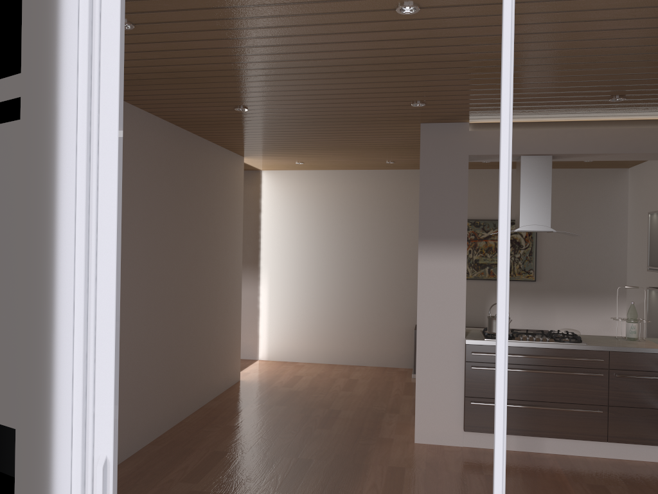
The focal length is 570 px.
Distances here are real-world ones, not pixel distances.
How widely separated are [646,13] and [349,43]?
1352 millimetres

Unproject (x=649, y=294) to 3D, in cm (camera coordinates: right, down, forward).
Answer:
(318, 48, 565)

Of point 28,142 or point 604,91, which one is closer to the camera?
point 28,142

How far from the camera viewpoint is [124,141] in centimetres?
425

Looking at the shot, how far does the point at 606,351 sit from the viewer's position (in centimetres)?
448

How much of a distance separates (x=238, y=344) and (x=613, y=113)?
463 centimetres

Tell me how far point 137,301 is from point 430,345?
2.41 meters

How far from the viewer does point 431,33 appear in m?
2.77

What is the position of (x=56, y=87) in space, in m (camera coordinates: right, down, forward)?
(-0.76, -0.44, 1.58)

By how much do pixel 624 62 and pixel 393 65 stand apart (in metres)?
1.27

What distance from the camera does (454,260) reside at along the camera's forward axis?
4.76 meters

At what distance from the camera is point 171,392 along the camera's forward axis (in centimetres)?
509

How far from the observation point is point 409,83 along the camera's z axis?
11.9 feet

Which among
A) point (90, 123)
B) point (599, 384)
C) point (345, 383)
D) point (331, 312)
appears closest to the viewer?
point (90, 123)

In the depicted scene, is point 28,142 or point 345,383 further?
point 345,383

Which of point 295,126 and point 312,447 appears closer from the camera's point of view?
point 312,447

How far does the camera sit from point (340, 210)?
7.91 m

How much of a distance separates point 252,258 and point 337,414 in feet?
10.4

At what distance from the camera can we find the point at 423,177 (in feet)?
15.8

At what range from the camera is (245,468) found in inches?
166

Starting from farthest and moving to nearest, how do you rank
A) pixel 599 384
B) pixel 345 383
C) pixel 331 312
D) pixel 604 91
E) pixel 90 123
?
pixel 331 312 → pixel 345 383 → pixel 599 384 → pixel 604 91 → pixel 90 123

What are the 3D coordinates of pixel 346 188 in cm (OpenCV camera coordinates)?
(24, -81, 790)

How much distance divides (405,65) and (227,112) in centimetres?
178
